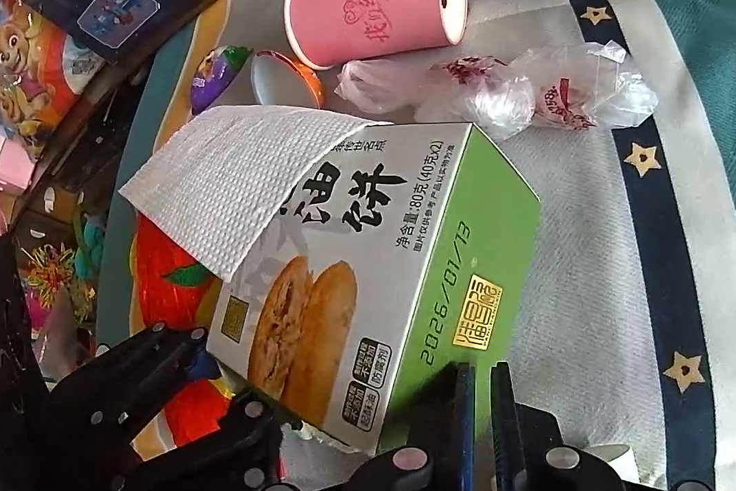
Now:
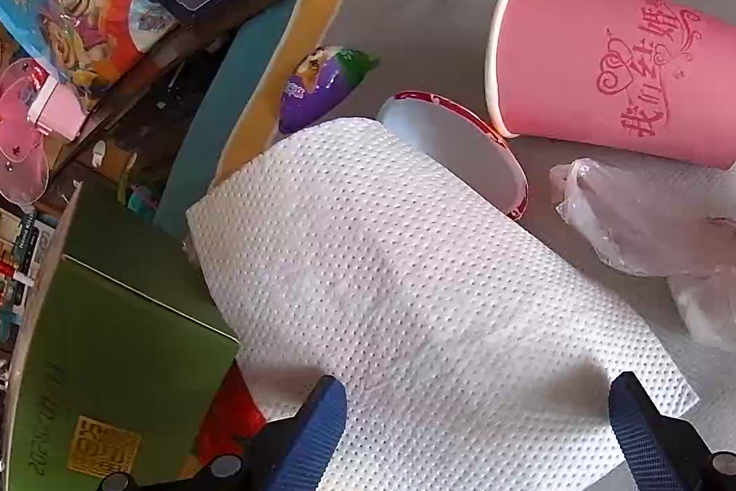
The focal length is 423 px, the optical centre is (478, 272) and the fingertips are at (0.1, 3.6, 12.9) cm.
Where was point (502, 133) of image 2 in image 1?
[313, 67]
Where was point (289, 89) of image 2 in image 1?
[195, 82]
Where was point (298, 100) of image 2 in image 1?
[201, 88]
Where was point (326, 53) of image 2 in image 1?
[216, 52]
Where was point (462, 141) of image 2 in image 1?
[290, 79]
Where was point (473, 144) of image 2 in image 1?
[296, 78]
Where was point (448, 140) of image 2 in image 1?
[282, 80]
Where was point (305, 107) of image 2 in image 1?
[207, 92]
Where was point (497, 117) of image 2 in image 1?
[304, 58]
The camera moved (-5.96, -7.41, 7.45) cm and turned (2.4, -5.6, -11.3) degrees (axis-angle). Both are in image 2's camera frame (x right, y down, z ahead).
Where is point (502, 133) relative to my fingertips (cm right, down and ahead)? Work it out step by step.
In image 1: (313, 67)
Lens distortion: too large to triangulate
Estimated depth ≈ 14.2 cm
Right of the camera = (x - centre x) × depth / focal length = (502 - 478) × 14.2 / 423 = 0.8 cm
Down from the camera = (y - centre y) × depth / focal length = (133 - 272) × 14.2 / 423 = -4.7 cm
From the fingertips = (right, down, depth) - fingertips = (0.8, -4.7, 14.2) - (0.1, 3.6, 12.9) = (0.7, -8.3, 1.3) cm
Would closing now pinch that exact spot? no
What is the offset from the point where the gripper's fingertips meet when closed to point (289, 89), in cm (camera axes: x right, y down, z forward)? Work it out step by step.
In image 1: (195, 82)
Lens distortion: too large to triangulate
Estimated depth ≈ 21.5 cm
Right of the camera ≈ -11.1 cm
Down from the camera ≈ -10.8 cm
From the fingertips = (right, down, depth) - fingertips = (-11.1, -10.8, 21.5) - (0.1, 3.6, 12.9) = (-11.2, -14.4, 8.6) cm
Would closing now pinch that exact spot? no
